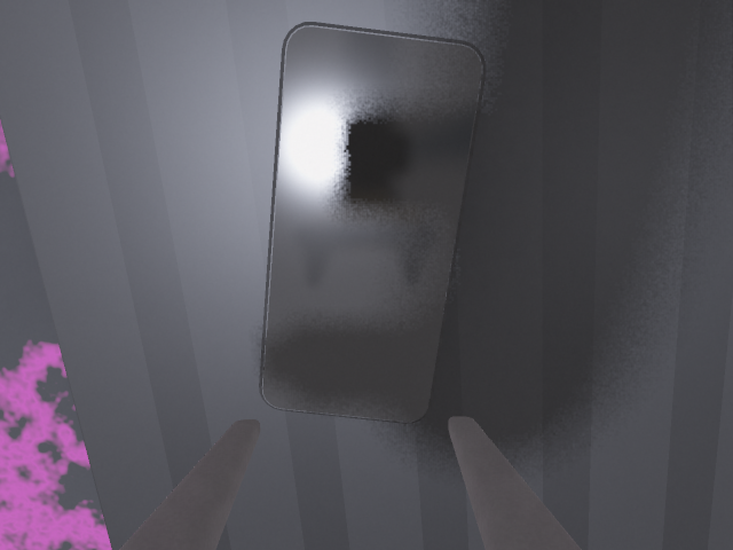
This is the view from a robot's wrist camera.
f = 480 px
Depth-wise, along the approach, pixel <219, 173> lies in front of the fingers by 3 in.
Relative to the jaws, the side-to-side position of pixel <40, 435> is 5 in left.
Along the camera's viewing axis, the phone is 7 in out.
For the fingers to line up with pixel <711, 334>, the hand should shift 6 in right.
